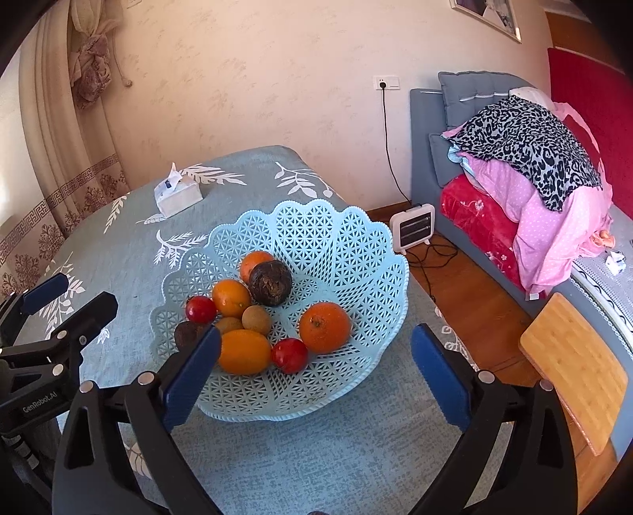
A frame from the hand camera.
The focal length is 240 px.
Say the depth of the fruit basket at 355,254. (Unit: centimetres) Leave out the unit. 22.1
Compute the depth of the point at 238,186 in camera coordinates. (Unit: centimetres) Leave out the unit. 46.7
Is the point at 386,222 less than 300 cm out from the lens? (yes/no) yes
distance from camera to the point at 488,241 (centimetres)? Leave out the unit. 97.9
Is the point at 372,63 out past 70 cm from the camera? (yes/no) yes
